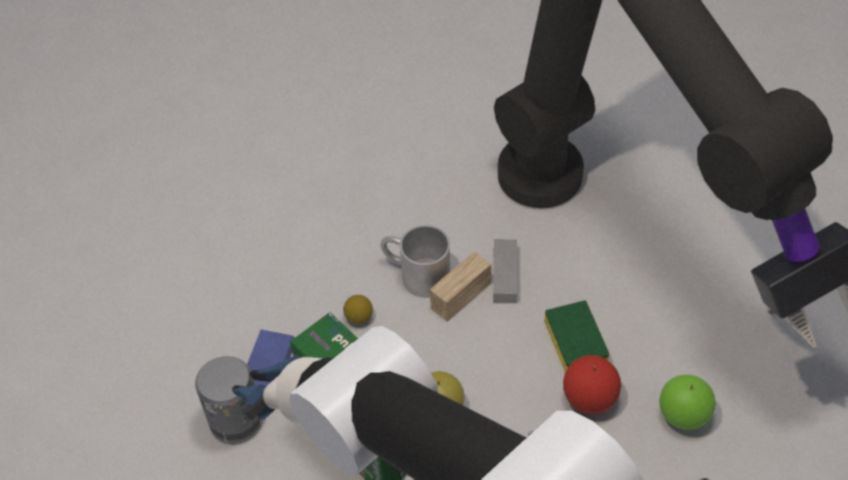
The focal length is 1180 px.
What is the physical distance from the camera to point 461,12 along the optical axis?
6.893 feet

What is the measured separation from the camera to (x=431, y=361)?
1658 mm

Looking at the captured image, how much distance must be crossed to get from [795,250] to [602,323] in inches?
14.63

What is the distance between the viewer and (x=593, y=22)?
1540mm

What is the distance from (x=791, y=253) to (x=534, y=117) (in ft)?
1.445

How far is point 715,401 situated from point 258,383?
0.614 metres

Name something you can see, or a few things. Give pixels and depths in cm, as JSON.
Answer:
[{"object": "block", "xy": [460, 286], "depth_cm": 167.5}]

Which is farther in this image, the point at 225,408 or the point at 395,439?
the point at 225,408

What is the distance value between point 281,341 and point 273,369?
414mm

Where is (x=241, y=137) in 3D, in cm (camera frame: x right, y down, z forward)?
(-29.8, -16.7, 193.3)

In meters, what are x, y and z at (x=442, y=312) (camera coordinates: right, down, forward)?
(0.026, 0.103, 1.689)

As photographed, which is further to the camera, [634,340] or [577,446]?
[634,340]

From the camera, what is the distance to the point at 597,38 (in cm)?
204.8

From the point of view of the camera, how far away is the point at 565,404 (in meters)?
1.609

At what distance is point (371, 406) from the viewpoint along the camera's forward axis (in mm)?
1000

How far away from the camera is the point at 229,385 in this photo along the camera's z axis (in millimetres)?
1517

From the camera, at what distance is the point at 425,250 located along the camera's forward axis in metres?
1.748

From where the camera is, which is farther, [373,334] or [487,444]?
[373,334]
